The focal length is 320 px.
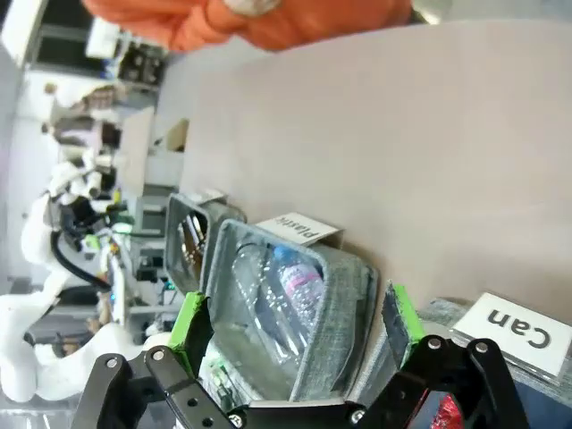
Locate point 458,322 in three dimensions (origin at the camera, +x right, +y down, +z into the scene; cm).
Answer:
(15.4, 9.1, 25.3)

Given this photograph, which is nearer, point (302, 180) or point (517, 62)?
point (517, 62)

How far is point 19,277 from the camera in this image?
3.71 metres

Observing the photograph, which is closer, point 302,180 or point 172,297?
point 302,180

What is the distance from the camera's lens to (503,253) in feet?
0.91

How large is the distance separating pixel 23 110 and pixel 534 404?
17.601ft

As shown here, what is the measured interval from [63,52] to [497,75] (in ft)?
16.70

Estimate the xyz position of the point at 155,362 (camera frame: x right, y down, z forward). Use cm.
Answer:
(-4.1, 4.5, 9.0)

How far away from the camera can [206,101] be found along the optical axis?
86.3 cm

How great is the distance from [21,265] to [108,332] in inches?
183.07

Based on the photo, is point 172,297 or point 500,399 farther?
point 172,297

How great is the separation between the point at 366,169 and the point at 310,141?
0.13m

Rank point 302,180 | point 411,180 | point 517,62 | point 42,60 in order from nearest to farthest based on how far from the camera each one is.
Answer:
point 517,62 → point 411,180 → point 302,180 → point 42,60

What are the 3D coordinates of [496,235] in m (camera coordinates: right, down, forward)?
(0.215, 0.015, 0.284)

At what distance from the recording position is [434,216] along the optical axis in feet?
1.12

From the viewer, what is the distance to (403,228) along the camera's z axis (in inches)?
14.80

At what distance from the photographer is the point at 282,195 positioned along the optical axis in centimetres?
56.7

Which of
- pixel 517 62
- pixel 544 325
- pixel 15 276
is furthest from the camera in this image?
pixel 15 276

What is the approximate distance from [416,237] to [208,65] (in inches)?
126.29

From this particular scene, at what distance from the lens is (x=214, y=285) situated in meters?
0.58

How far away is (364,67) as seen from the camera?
427 mm

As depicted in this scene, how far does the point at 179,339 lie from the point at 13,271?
18.042 ft

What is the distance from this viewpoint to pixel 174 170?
2.71 meters
